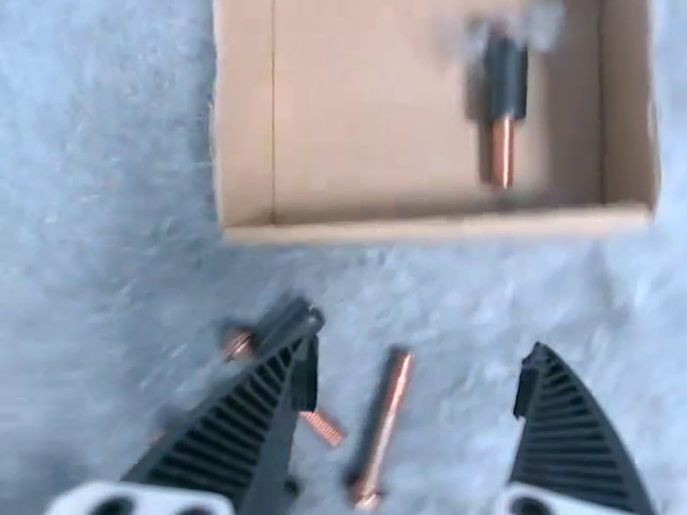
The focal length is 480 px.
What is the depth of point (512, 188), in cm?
21.4
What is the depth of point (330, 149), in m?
0.238
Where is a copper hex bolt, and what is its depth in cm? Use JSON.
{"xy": [239, 343], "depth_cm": 24.4}
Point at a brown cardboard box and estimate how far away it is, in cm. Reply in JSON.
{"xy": [349, 140], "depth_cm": 23.5}
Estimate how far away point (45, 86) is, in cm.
29.0
